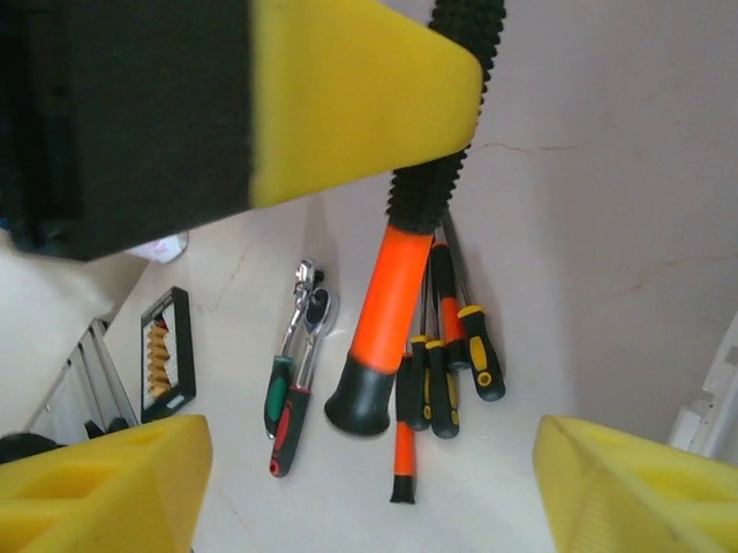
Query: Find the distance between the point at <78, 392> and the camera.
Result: 61 cm
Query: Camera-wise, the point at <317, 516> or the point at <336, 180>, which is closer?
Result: The point at <336, 180>
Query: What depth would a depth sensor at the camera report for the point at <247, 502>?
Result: 36 cm
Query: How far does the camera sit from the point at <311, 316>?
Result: 37 cm
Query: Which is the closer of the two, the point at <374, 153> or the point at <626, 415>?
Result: The point at <374, 153>
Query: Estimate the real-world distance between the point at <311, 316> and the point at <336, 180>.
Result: 31 cm
